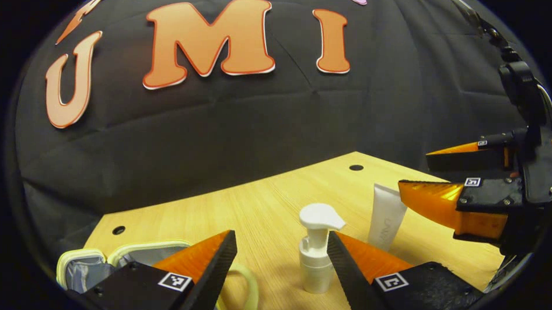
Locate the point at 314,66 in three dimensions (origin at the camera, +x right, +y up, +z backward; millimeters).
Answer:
(129, 349, -561)

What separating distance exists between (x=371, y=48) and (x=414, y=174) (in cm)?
64.3

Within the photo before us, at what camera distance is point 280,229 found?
0.367 m

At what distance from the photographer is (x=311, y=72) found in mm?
566

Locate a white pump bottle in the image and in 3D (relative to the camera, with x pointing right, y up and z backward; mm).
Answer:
[315, 254], at (41, -120, -166)

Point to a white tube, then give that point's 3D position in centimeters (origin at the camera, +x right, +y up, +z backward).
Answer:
[387, 222], at (15.2, -10.5, -20.3)

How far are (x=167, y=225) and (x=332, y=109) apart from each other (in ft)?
2.289

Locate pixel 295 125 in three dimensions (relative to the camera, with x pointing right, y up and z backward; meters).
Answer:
(0.066, 0.114, -0.619)

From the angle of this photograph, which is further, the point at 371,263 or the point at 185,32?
the point at 185,32

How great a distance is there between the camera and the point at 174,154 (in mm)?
492

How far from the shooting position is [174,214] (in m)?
0.464

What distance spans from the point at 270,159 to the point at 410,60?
84.1 cm

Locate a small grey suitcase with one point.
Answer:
(84, 269)

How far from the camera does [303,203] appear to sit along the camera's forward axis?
1.502ft

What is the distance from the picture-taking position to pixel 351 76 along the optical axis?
2.091 feet

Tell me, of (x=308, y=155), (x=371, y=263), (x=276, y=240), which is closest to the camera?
(x=371, y=263)

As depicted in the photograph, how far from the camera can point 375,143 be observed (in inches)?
32.06

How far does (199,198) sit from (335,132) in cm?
57.4

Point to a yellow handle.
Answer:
(250, 298)

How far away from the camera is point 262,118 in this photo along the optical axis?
0.562 meters

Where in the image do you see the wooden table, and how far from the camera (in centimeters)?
(259,208), 46.2 centimeters

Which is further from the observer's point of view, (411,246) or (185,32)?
(185,32)
